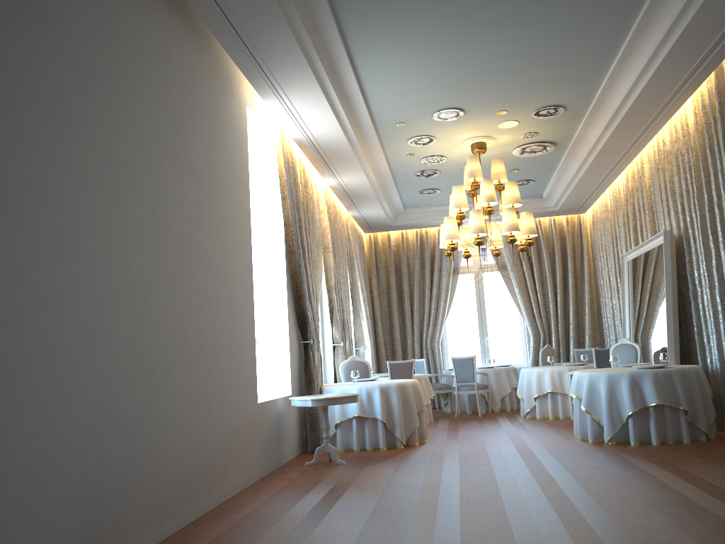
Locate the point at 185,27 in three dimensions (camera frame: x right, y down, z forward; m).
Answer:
(-1.55, -2.13, 5.48)

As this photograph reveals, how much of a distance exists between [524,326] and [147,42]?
443 inches

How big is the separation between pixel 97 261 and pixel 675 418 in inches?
254

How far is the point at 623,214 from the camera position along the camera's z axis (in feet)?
37.2

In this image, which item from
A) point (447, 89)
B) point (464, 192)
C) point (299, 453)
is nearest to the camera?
point (447, 89)

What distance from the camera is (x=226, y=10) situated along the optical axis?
518 centimetres

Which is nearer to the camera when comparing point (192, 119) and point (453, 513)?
point (453, 513)

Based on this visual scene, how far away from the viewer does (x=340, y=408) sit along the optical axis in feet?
26.6

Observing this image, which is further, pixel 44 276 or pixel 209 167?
pixel 209 167

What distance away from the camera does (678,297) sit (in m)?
8.82

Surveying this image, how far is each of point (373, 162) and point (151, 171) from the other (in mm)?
5704

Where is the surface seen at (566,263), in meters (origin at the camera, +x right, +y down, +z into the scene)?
(4.56, -0.18, 14.06)

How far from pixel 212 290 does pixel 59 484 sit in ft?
8.28

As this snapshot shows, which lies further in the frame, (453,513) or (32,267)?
(453,513)

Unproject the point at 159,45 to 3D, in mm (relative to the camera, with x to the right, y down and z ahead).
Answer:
(-1594, -1777, 4933)

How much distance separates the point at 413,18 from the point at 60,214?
3891 mm

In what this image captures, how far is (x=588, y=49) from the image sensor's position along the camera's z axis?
267 inches

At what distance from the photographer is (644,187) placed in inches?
390

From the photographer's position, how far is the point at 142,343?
169 inches

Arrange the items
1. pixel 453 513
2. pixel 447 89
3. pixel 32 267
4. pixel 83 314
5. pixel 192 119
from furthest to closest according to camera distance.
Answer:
pixel 447 89 > pixel 192 119 > pixel 453 513 > pixel 83 314 > pixel 32 267

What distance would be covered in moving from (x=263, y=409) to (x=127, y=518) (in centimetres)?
290

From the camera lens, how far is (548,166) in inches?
435

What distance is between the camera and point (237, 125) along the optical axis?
669 centimetres
